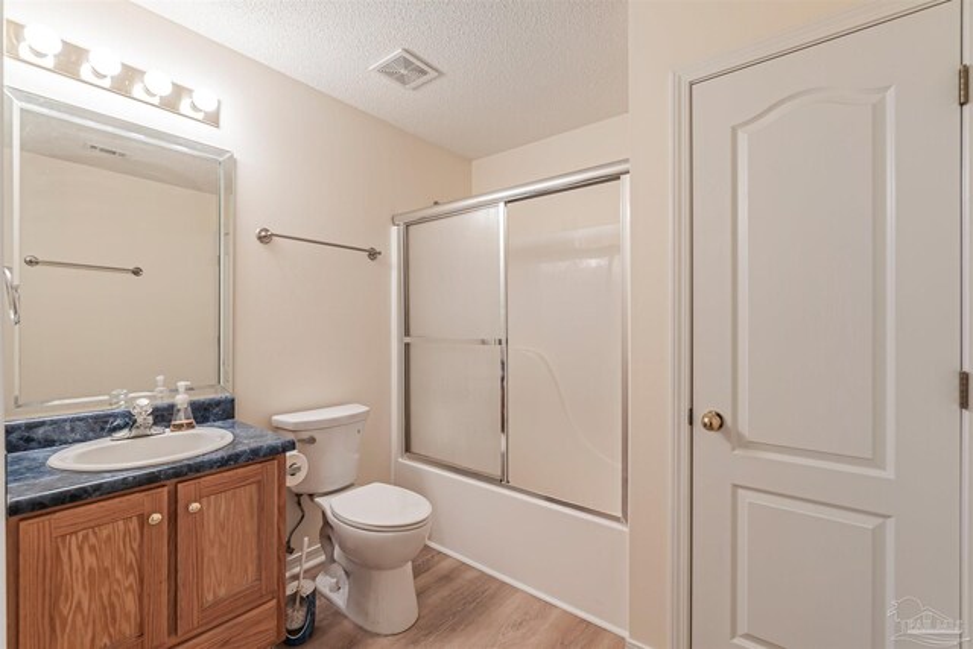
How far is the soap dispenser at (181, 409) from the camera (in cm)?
181.7
